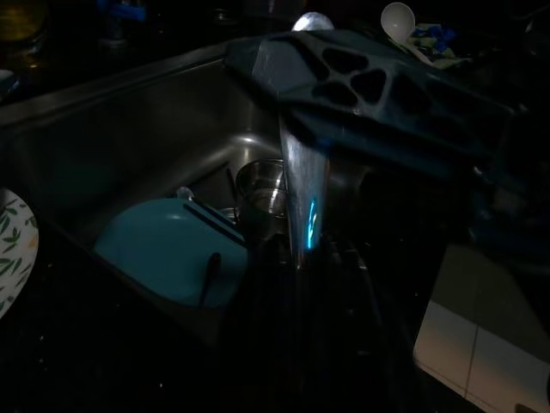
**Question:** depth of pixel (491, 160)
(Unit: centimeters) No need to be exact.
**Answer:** 9

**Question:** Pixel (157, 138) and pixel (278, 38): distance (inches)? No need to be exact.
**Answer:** 19

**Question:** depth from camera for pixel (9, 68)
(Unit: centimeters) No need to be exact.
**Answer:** 41

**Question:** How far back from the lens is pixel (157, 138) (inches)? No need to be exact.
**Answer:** 21

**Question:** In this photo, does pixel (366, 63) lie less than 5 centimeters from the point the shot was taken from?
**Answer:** no

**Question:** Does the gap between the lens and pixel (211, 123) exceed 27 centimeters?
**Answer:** yes

